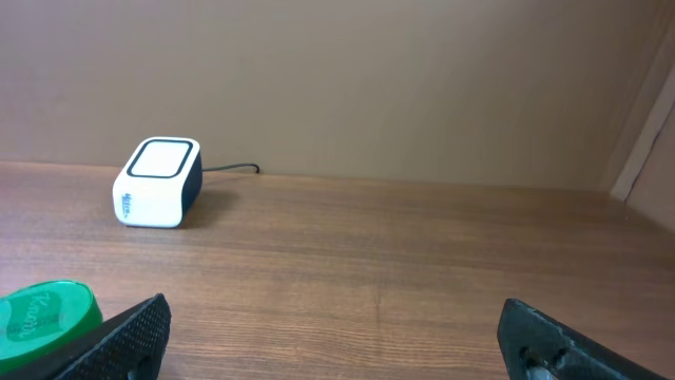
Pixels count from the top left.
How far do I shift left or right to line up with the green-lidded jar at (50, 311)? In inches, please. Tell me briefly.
7.1 inches left.

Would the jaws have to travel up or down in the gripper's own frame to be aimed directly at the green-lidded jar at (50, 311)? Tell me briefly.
The gripper should go down.

